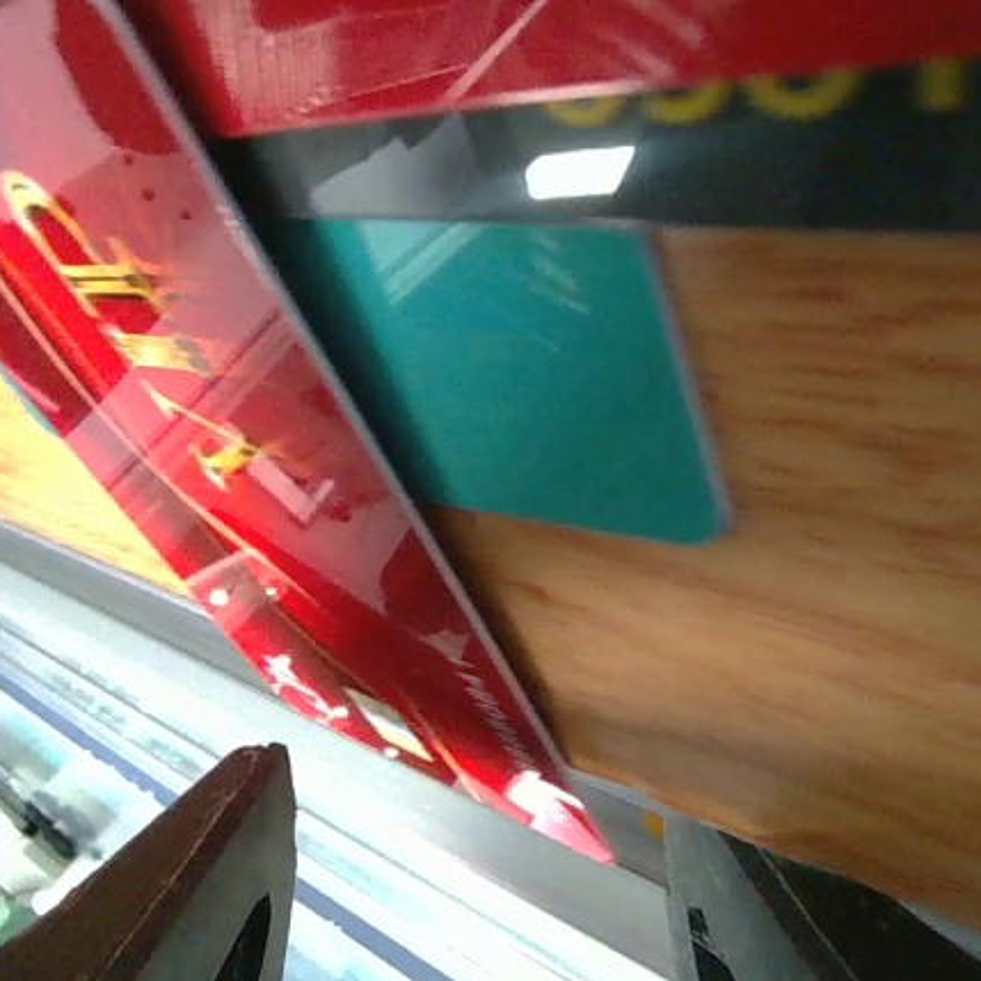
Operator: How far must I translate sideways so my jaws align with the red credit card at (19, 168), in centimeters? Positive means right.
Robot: -3.2
